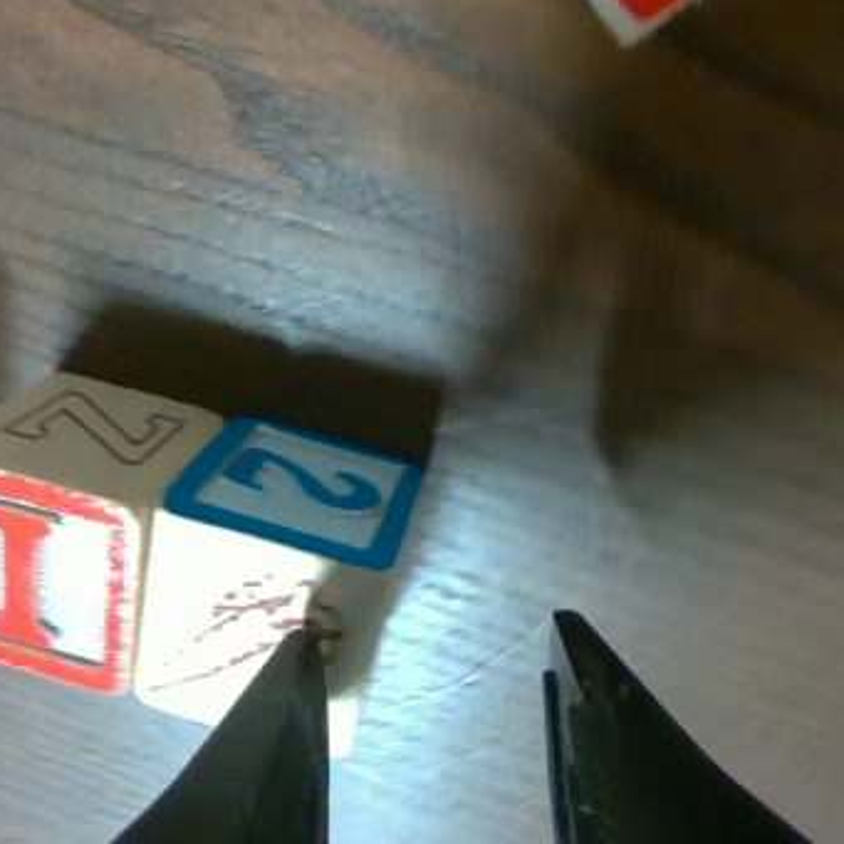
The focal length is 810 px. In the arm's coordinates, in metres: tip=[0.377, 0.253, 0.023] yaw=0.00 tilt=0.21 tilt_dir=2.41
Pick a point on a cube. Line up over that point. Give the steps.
Cube: pixel (280, 523)
Spot straight below the gripper: (444, 562)
Offset right in the image ≈ -0.017 m
Offset up in the image ≈ 0.018 m
Image right, in the arm's axes = (cos(yaw), sin(yaw)) = (cos(0.00), sin(0.00)) = (1.000, 0.000)
Image up, in the arm's axes = (-sin(yaw), cos(yaw)) = (0.000, 1.000)
Move = offset right * image right + offset up * image up = -0.017 * (1.000, 0.000) + 0.018 * (0.000, 1.000) = (-0.017, 0.018) m
Target = tip + move = (0.377, 0.253) + (-0.017, 0.018) = (0.360, 0.271) m
Distance to move = sqrt((-0.017)^2 + 0.018^2) = 0.025 m
Lined up to begin with (within 0.02 m)? 0.025 >= 0.02, so no
